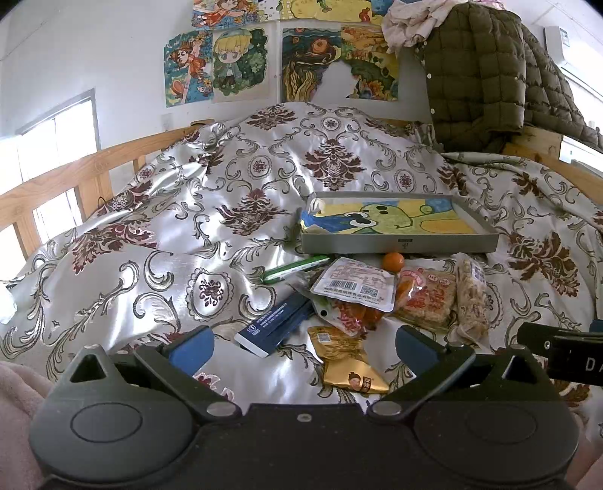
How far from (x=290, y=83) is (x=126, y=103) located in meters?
0.858

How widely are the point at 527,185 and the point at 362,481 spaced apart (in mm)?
747

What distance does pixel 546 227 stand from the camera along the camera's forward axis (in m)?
0.401

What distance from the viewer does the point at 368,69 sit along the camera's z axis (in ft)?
3.352

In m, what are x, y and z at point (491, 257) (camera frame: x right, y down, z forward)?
(0.328, -0.004, 0.419)

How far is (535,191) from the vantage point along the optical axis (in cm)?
48.8

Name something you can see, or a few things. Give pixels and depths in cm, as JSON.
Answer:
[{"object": "snack packets", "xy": [377, 297], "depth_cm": 32.0}, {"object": "grey tray", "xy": [399, 243], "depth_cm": 43.3}]

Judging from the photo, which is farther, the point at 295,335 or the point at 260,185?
the point at 260,185

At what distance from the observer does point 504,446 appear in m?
0.038

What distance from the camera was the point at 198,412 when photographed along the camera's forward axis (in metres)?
0.057

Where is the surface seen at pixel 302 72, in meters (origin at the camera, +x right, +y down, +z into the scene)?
(-0.010, -0.819, 1.040)

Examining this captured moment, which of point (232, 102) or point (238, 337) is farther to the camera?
point (232, 102)

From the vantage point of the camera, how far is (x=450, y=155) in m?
0.819

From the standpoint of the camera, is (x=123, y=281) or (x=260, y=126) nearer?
(x=123, y=281)

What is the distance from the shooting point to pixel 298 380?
0.244 m

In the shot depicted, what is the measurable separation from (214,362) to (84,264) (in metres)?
0.225

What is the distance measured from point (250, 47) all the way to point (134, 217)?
997 millimetres

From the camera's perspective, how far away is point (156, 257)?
328mm
